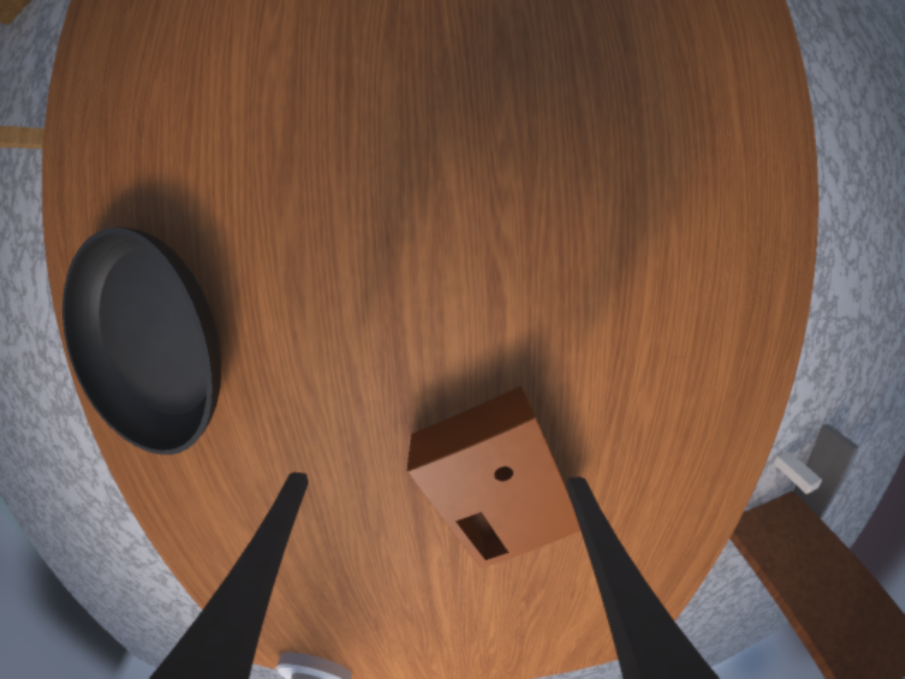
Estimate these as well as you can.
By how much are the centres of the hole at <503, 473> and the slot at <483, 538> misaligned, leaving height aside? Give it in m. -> ~0.044 m
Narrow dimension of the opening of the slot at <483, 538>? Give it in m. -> ~0.014 m
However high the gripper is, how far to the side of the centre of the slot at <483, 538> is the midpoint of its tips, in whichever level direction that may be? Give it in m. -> ~0.062 m
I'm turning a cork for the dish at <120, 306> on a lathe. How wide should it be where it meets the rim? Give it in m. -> ~0.120 m
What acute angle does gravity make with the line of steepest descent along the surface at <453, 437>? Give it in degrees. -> ~0°
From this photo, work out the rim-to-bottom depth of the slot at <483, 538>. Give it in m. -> ~0.018 m
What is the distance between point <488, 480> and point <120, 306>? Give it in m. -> ~0.225 m
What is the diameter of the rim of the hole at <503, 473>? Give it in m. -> ~0.009 m
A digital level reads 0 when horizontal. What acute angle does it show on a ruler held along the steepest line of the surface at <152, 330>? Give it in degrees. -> ~0°
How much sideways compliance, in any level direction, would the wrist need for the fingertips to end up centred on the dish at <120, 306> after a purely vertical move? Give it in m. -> ~0.171 m
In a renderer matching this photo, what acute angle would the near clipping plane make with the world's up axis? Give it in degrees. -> ~72°
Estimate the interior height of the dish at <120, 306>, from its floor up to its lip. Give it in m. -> ~0.023 m
